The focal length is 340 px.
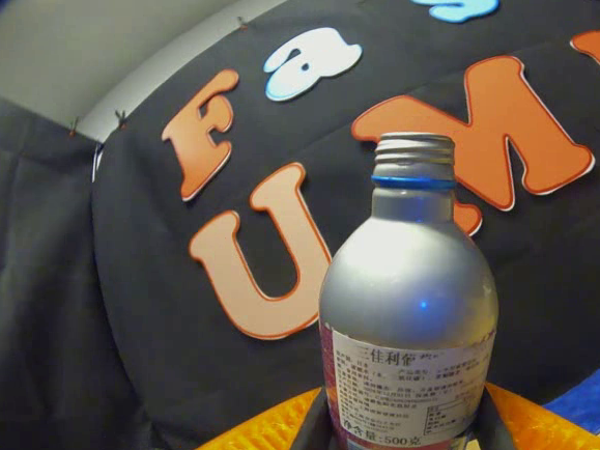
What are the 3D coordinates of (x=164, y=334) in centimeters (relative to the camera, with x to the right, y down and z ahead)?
(-32.6, 26.6, 67.9)

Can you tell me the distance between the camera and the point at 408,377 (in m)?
0.081

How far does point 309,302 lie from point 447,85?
1.689ft

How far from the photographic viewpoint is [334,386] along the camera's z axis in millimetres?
103

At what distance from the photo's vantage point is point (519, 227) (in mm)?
438

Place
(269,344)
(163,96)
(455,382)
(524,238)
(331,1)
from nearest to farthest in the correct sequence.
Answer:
1. (455,382)
2. (524,238)
3. (269,344)
4. (331,1)
5. (163,96)

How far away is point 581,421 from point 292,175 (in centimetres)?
67.0

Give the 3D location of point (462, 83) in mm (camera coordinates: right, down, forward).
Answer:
(282, -311, 515)

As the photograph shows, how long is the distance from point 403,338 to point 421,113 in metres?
0.555

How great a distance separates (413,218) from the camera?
0.298 ft

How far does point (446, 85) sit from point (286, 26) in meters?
0.535

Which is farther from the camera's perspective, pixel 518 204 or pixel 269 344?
pixel 269 344

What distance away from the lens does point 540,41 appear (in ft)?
1.495

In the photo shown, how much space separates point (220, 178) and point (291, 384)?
1.612 feet

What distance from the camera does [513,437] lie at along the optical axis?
0.221ft

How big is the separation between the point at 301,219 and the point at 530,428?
53.3 cm

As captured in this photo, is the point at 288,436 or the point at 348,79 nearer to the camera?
the point at 288,436

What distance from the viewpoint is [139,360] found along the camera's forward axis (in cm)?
69.1

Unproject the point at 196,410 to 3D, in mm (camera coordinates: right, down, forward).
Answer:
(-264, 443, 607)

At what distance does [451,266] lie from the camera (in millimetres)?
83

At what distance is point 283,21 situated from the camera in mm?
804

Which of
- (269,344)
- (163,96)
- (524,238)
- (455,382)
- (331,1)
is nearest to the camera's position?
(455,382)

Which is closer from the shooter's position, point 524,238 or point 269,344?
point 524,238
